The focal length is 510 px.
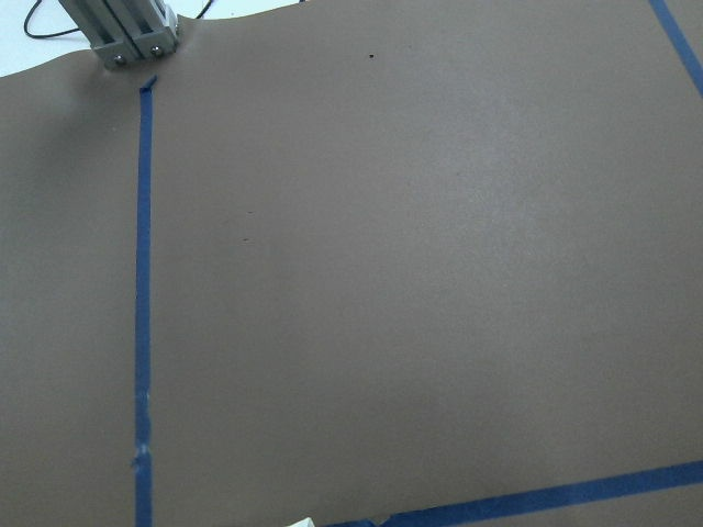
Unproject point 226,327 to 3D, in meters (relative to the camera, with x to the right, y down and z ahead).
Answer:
(-0.080, 0.042, 0.324)

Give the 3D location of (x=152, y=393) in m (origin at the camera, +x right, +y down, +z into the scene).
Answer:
(-0.124, 0.081, 0.313)

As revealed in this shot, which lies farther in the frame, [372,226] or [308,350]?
[372,226]

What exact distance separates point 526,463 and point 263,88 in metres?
0.322

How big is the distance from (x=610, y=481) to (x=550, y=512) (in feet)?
0.112

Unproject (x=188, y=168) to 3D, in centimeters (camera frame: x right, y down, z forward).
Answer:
(-12.3, -7.0, 38.0)

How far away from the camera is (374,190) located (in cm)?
34.9

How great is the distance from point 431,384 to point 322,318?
0.253 ft

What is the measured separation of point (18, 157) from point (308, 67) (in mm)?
246

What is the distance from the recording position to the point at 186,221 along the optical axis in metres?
0.362

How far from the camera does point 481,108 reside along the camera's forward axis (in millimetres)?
363

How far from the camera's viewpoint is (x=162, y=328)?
330 millimetres

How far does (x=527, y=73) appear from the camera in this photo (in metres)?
0.369

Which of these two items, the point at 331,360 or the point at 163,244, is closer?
the point at 331,360

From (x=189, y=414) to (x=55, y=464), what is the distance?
0.282ft

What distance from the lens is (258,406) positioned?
300 mm

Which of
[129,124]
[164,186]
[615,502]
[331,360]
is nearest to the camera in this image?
[615,502]

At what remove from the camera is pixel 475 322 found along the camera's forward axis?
30.2cm

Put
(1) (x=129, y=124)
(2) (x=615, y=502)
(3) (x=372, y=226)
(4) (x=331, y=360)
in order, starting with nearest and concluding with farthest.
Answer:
1. (2) (x=615, y=502)
2. (4) (x=331, y=360)
3. (3) (x=372, y=226)
4. (1) (x=129, y=124)

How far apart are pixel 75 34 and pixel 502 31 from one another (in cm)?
52.3

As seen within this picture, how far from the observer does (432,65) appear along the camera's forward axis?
0.385m

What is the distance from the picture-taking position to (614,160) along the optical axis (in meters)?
0.331

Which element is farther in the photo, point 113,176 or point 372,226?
point 113,176
